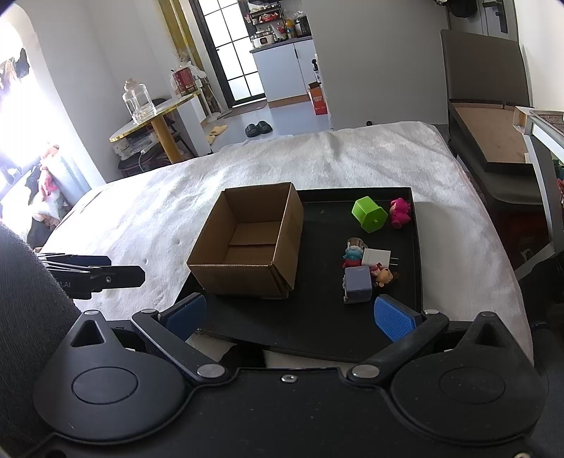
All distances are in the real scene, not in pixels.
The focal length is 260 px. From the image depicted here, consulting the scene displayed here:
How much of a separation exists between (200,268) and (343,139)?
58.5 centimetres

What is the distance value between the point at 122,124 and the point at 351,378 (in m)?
2.153

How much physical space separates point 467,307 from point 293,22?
9.891 feet

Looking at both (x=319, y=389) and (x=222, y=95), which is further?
(x=222, y=95)

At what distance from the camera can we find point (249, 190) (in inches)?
18.64

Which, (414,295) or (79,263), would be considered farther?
(414,295)

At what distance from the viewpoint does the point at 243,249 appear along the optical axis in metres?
0.484

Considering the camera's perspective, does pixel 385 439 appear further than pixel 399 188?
No

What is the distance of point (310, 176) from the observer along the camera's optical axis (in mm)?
645

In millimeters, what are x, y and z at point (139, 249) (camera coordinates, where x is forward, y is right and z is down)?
(601, -389, 49)

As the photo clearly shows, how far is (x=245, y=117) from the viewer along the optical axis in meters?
2.673

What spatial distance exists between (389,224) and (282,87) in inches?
101.32

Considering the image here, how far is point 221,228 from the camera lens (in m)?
0.484

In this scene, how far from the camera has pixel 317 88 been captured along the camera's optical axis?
6.477 feet

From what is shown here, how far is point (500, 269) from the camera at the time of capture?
305 mm

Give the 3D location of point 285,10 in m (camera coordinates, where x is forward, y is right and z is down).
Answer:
(2.144, -0.046, -2.455)

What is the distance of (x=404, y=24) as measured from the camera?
1.050m

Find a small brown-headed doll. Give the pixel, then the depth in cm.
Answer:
(384, 275), 34.7 cm

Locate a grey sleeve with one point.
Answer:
(25,299)
